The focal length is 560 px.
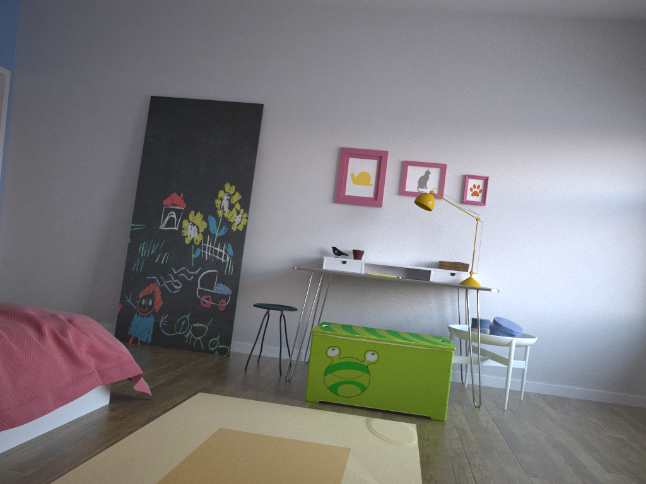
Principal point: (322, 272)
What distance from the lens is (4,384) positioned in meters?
1.91

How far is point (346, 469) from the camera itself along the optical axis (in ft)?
7.22

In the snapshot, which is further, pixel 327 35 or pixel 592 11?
pixel 327 35

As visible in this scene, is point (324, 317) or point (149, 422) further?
point (324, 317)

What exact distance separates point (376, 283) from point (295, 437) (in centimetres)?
206

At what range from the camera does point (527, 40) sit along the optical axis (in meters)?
4.22

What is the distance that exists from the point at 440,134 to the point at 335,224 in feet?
3.49

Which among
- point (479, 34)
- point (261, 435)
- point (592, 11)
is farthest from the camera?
point (479, 34)

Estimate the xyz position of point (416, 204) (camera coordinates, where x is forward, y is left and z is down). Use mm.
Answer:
(4013, -673, -490)

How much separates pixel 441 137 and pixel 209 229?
196 centimetres

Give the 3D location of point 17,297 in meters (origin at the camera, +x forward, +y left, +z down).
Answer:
(4.81, 2.62, 0.21)

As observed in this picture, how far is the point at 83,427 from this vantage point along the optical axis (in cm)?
236

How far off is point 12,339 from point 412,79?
11.2 ft

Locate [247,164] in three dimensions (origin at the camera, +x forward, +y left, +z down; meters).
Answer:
(4.44, 0.60, -0.86)

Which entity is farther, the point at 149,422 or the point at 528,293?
the point at 528,293

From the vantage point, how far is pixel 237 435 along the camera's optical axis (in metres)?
2.45

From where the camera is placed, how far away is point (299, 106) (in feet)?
14.7

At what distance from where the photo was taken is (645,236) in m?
4.12

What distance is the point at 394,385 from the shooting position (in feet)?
10.3

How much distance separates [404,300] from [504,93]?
1751mm

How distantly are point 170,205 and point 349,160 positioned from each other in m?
1.49

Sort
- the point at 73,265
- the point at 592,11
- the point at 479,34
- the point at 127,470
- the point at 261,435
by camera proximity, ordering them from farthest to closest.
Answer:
the point at 73,265, the point at 479,34, the point at 592,11, the point at 261,435, the point at 127,470

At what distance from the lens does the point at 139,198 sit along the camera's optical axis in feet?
14.9
